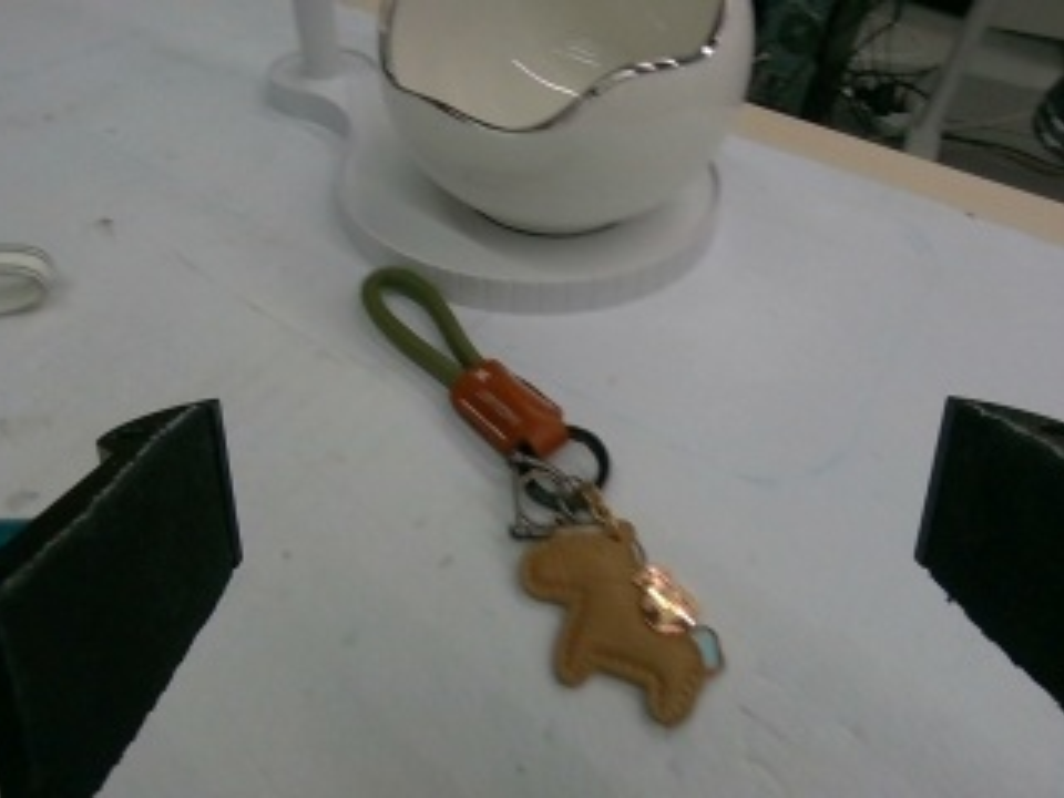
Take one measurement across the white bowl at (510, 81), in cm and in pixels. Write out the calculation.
Actual size ≈ 11.6 cm
Edge pixels: (390, 116), (729, 116)
Size in pixels = 729 − 390 = 339 px
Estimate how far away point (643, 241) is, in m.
0.282
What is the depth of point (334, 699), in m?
0.173
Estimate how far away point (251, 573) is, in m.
0.195
